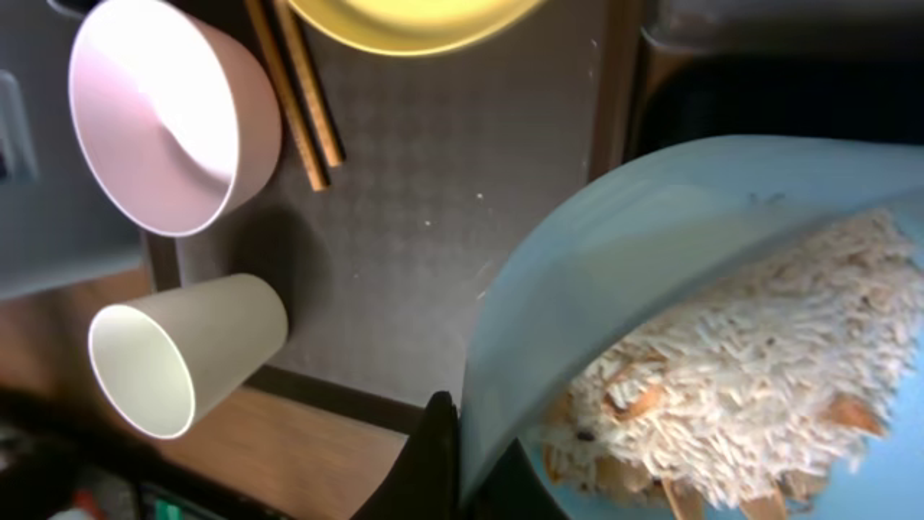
[request] Where would the cup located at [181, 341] be in the camera's coordinate system (x right, y down, z forward)? Give x, y, z in cm.
[reply] -13.5, 4.1, 22.7
